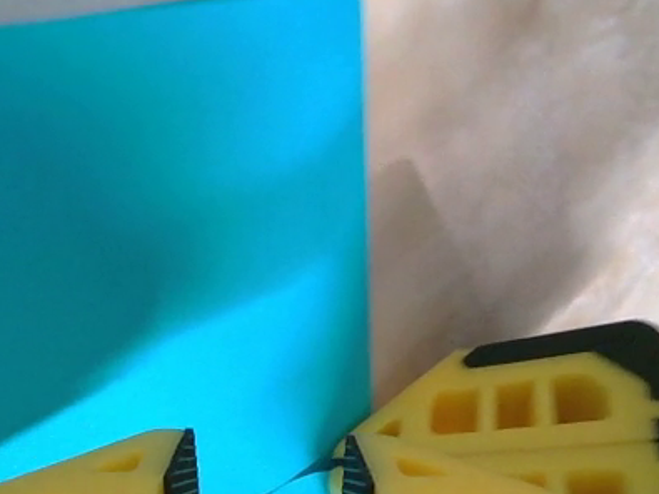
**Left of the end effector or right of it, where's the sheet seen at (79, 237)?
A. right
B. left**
B

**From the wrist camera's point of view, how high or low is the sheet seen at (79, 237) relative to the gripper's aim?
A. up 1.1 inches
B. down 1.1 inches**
A

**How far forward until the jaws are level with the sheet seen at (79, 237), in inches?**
0.6 inches

